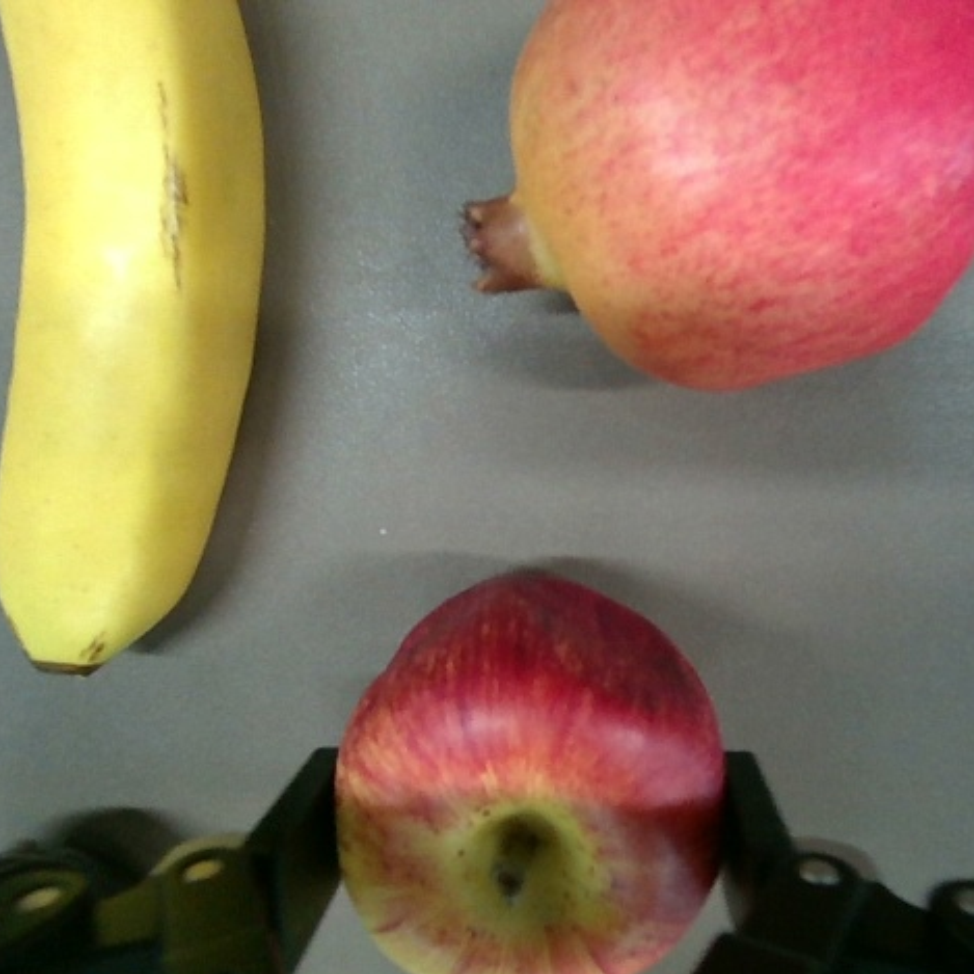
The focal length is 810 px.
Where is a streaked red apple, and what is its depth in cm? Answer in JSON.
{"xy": [532, 756], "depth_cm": 12.4}
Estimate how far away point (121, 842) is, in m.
0.20
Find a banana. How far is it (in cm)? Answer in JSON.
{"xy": [136, 94], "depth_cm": 13.5}
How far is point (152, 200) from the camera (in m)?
0.14
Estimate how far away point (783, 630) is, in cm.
18.4
